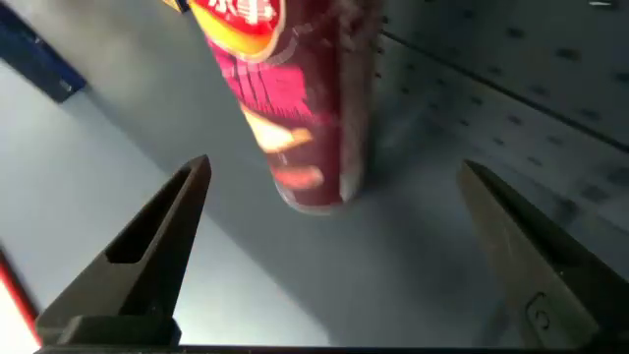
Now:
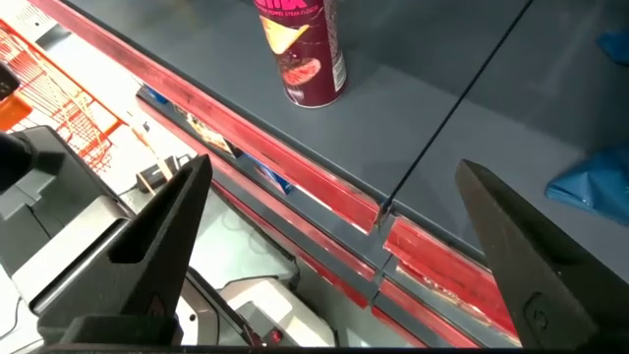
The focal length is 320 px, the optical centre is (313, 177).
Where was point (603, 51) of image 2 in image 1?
out of view
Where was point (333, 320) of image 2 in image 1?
out of view
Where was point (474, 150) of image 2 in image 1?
out of view
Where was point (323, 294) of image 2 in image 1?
out of view
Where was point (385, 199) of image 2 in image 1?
out of view
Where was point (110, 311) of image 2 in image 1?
on the gripper
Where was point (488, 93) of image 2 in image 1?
out of view
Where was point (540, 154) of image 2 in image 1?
out of view
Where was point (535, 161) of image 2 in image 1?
out of view
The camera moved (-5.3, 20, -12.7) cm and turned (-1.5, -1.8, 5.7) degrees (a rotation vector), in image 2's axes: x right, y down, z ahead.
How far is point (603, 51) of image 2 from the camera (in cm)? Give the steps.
Match in image 1: out of view, so can't triangulate
Depth ≈ 30.1 cm
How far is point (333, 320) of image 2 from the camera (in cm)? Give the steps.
Match in image 1: out of view, so can't triangulate
Depth ≈ 117.5 cm
